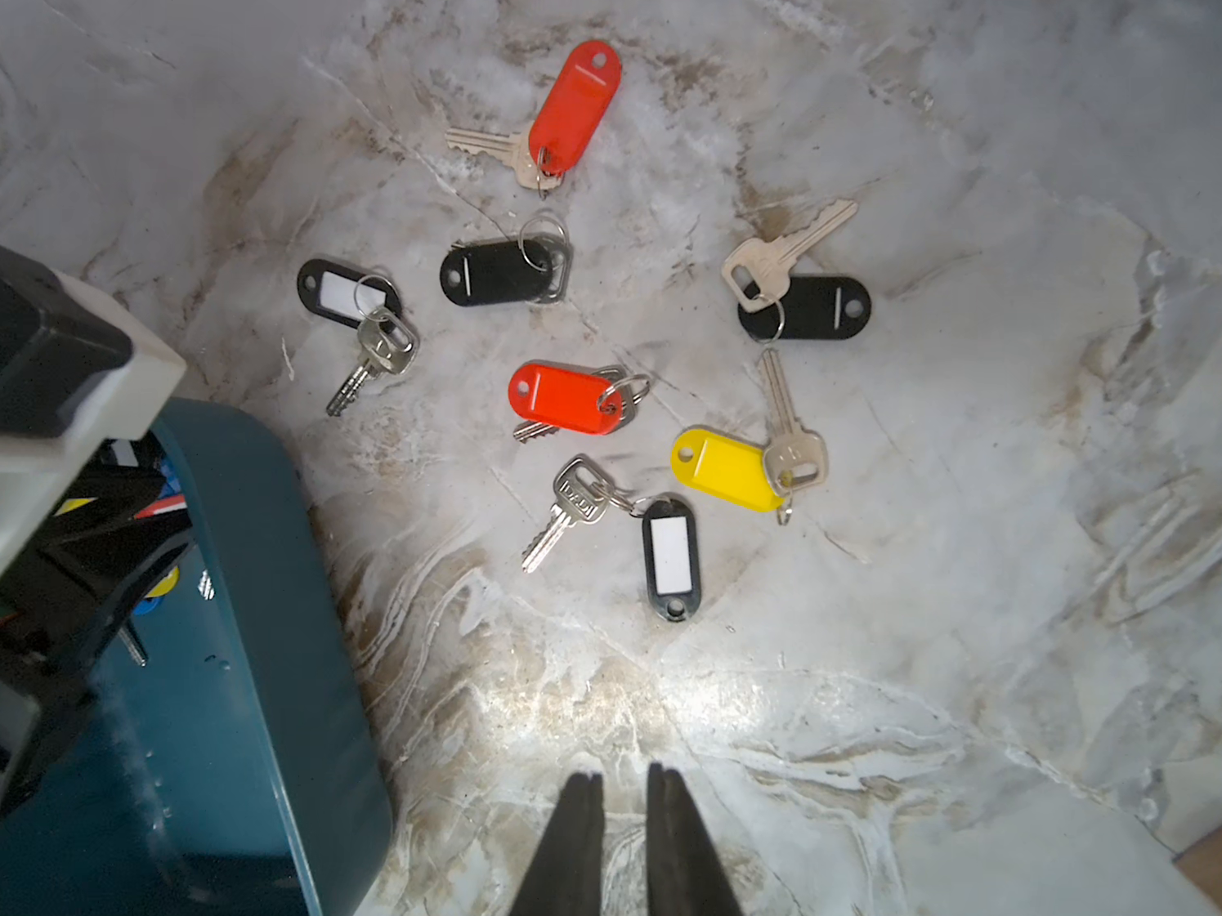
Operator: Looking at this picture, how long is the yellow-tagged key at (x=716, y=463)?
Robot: 1.6 inches
